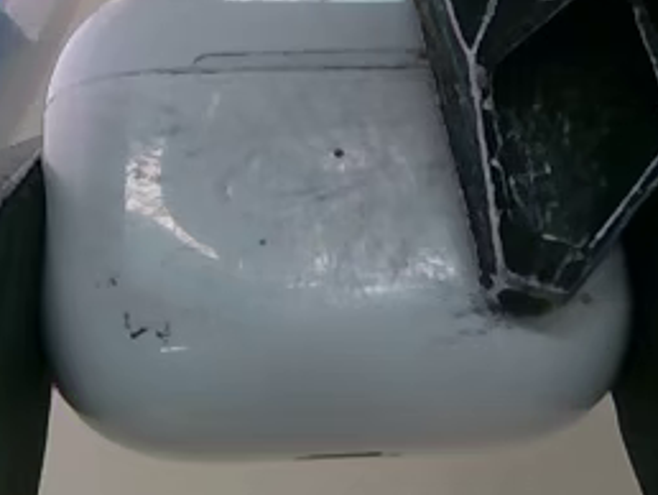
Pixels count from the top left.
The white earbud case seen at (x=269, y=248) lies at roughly 0.08 meters from the camera.
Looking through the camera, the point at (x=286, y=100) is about 0.08 meters away.
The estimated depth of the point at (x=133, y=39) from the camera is 0.09 meters.
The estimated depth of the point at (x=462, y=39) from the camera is 0.08 meters.
